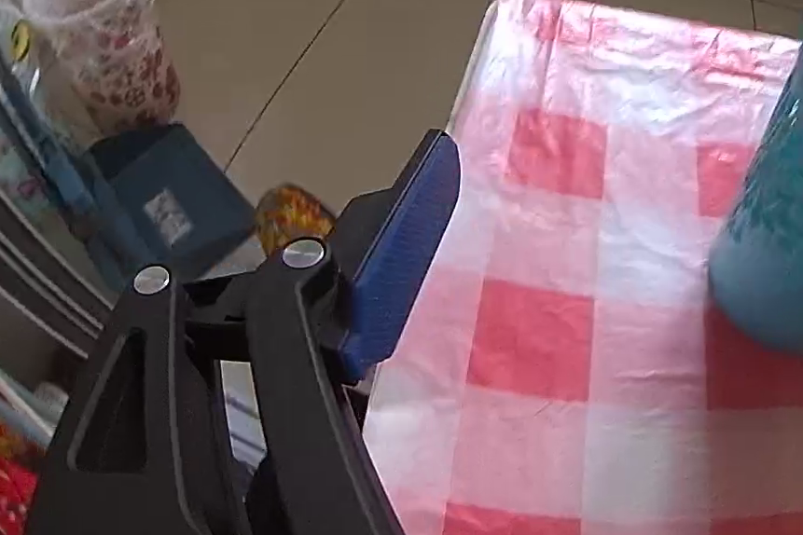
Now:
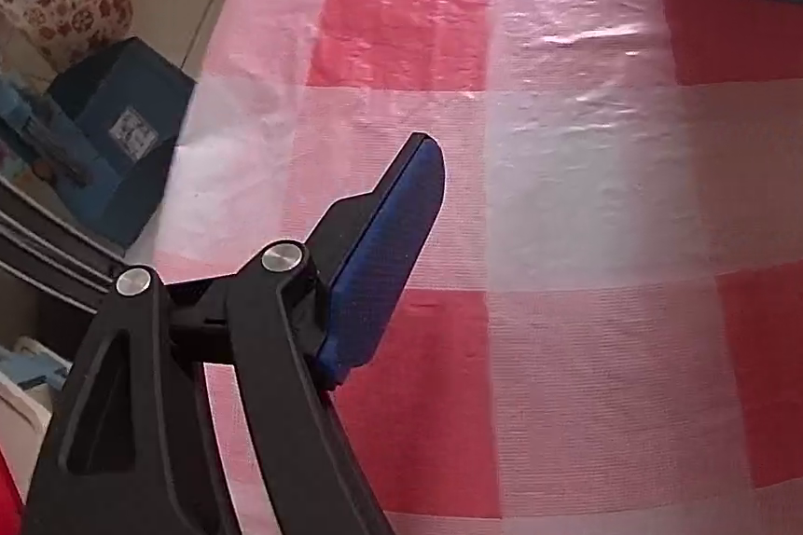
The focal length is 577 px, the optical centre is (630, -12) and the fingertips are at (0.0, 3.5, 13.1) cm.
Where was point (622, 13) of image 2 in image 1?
[678, 358]
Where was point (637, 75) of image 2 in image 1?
[682, 401]
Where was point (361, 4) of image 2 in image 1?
[502, 327]
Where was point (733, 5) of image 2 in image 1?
[749, 354]
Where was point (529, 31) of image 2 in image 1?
[617, 365]
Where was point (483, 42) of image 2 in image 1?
[586, 369]
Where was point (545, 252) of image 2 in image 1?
[616, 500]
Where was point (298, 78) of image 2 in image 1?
[459, 377]
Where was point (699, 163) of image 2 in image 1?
[712, 456]
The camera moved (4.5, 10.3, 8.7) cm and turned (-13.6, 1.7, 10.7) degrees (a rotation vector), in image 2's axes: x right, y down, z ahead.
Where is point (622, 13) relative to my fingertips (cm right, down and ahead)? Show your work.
Match in image 1: (678, 358)
Lens distortion: too large to triangulate
Depth ≈ 18.2 cm
Right of the camera = (x - centre x) * depth / focal length = (622 - 630) * 18.2 / 577 = -0.3 cm
Down from the camera = (y - centre y) * depth / focal length = (13 - (-12)) * 18.2 / 577 = 0.8 cm
Offset = (right, down, depth) - fingertips = (-0.3, 0.8, 18.2) - (0.0, 3.5, 13.1) = (-0.3, -2.7, 5.1) cm
Between the fingers? no
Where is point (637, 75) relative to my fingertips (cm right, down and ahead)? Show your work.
Match in image 1: (682, 401)
Lens distortion: too large to triangulate
Depth ≈ 16.7 cm
Right of the camera = (x - centre x) * depth / focal length = (637 - 630) * 16.7 / 577 = 0.2 cm
Down from the camera = (y - centre y) * depth / focal length = (75 - (-12)) * 16.7 / 577 = 2.5 cm
Offset = (right, down, depth) - fingertips = (0.2, 2.5, 16.7) - (0.0, 3.5, 13.1) = (0.2, -1.0, 3.6) cm
Between the fingers? no
